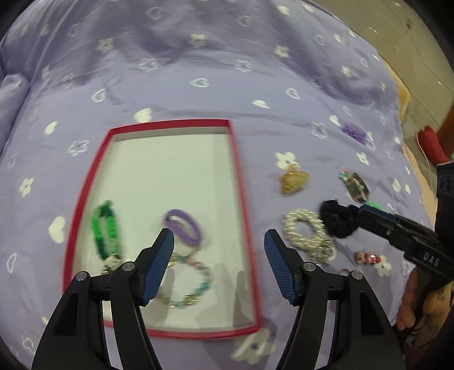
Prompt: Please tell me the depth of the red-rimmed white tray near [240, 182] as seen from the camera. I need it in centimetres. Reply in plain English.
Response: The red-rimmed white tray near [240, 182] is at a depth of 20.7 centimetres.

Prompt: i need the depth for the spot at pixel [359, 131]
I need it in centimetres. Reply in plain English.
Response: Measured from the camera, the spot at pixel [359, 131] is 33.7 centimetres away.

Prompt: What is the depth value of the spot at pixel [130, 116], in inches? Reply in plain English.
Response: The z-distance from the camera to the spot at pixel [130, 116] is 11.8 inches.

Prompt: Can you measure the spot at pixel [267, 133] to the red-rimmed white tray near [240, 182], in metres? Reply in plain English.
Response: The estimated distance from the red-rimmed white tray near [240, 182] to the spot at pixel [267, 133] is 0.147 metres.

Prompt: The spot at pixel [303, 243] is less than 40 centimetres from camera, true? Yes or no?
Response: yes

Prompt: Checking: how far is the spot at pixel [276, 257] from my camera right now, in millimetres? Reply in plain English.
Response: From where the picture was taken, the spot at pixel [276, 257] is about 92 millimetres away.

